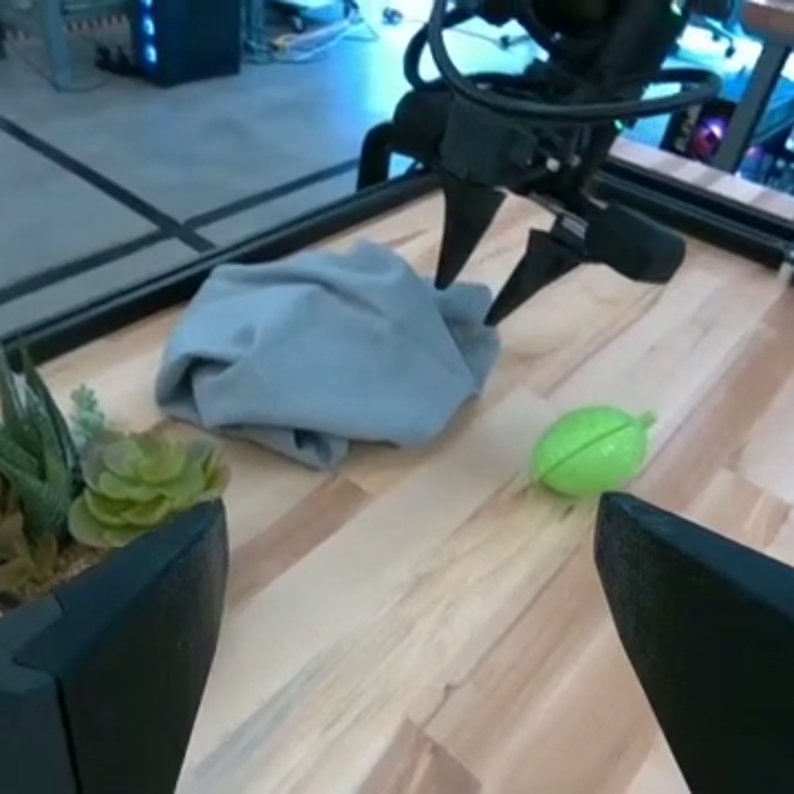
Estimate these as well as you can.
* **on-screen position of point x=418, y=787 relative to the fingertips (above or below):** below
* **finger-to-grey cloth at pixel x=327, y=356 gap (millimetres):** 308
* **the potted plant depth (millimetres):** 268
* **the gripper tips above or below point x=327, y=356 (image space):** below
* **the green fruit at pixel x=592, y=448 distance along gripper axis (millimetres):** 264
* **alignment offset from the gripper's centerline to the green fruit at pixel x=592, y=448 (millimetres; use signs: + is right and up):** 126, -101
